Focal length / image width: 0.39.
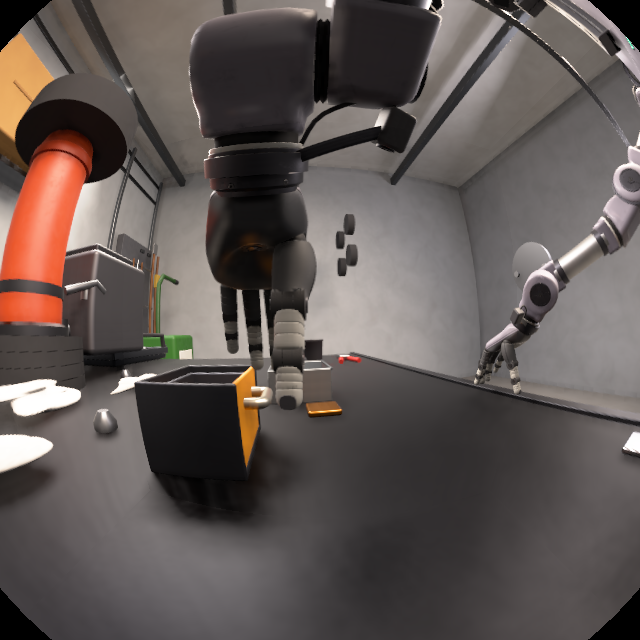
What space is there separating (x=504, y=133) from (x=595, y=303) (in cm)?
304.5

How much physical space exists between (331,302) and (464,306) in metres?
2.68

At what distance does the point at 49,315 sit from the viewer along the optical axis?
1.550 feet

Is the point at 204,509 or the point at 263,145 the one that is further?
the point at 204,509

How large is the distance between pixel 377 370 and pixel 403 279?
3557 millimetres

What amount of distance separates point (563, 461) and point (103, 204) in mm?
4126

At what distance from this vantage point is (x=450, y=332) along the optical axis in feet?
14.16

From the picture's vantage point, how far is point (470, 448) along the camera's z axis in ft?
0.89

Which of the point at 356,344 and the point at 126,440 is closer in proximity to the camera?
the point at 126,440

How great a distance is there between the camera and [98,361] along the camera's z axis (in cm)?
105.9

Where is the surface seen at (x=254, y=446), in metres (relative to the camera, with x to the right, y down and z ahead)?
(-0.095, 0.183, 0.325)

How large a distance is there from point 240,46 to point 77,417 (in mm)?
649

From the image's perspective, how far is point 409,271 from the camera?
426.7 centimetres

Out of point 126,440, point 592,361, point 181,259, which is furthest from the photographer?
point 181,259

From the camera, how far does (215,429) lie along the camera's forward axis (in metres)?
0.24

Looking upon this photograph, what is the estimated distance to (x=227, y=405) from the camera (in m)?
0.24

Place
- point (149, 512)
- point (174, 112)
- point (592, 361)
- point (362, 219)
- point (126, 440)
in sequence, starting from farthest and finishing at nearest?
point (362, 219), point (174, 112), point (592, 361), point (126, 440), point (149, 512)

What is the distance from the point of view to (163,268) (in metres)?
3.71

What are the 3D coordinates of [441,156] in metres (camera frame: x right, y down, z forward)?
(2.261, -3.043, 3.613)

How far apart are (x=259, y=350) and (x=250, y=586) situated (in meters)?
0.21

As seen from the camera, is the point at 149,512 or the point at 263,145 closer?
the point at 263,145

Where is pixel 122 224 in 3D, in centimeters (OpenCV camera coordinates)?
(-293.6, -142.0, 274.1)

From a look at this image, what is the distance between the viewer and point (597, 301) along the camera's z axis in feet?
6.00
